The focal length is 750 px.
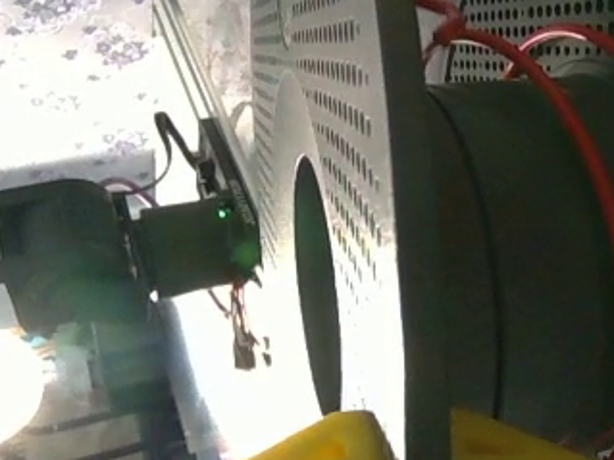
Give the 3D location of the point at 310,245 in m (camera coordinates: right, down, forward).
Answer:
(0.001, 0.004, 0.193)

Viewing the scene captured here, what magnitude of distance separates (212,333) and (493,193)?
1.977ft

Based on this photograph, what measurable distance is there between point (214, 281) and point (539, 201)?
402 millimetres

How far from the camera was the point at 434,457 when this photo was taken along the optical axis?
62mm

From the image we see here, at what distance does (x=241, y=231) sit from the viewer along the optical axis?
51.5cm

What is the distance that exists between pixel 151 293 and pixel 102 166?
1.308ft

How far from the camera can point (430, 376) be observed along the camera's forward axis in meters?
0.062

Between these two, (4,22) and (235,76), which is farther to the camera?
(4,22)

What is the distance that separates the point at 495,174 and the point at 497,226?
0.033 feet

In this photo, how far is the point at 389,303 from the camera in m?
0.069

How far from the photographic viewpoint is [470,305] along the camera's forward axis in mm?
127

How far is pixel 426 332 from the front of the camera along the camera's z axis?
2.47 inches

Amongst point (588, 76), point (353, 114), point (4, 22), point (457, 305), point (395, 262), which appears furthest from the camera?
point (4, 22)

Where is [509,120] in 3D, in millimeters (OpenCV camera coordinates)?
(39, -21, 141)

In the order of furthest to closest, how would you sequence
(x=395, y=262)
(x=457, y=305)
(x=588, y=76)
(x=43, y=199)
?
1. (x=43, y=199)
2. (x=588, y=76)
3. (x=457, y=305)
4. (x=395, y=262)

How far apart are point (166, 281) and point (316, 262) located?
32.3 cm

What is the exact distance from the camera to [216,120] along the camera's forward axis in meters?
0.566

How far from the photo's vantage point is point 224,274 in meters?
0.518

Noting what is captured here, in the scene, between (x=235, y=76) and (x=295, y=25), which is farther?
(x=235, y=76)

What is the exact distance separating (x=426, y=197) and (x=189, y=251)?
1.466ft

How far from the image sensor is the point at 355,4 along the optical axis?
77mm

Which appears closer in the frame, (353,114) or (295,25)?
(353,114)

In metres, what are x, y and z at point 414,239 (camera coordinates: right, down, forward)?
(0.009, 0.001, 0.064)
